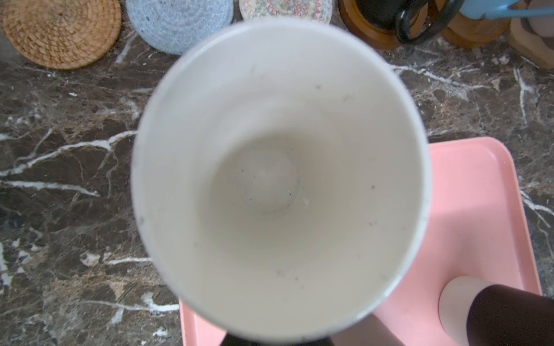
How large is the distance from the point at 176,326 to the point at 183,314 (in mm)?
20

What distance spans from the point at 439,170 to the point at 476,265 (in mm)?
108

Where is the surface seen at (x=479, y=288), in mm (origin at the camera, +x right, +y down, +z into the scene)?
(201, 105, 190)

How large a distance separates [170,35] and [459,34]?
337 millimetres

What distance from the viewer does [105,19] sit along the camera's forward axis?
0.20 meters

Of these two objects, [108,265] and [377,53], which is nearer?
[108,265]

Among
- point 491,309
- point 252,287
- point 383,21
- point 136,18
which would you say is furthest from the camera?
point 383,21

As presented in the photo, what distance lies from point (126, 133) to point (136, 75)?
0.188 feet

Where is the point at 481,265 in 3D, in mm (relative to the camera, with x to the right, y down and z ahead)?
(238, 98, 222)

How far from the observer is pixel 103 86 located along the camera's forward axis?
0.20 meters

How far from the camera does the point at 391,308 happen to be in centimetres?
20.7

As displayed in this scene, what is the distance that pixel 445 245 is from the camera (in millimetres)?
220

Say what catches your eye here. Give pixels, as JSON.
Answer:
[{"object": "light green mug", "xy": [278, 179]}]

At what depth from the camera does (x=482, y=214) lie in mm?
228

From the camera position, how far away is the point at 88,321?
17.8cm

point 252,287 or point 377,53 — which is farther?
point 377,53

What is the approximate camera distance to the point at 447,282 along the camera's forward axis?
8.51 inches

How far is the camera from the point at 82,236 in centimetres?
18.4
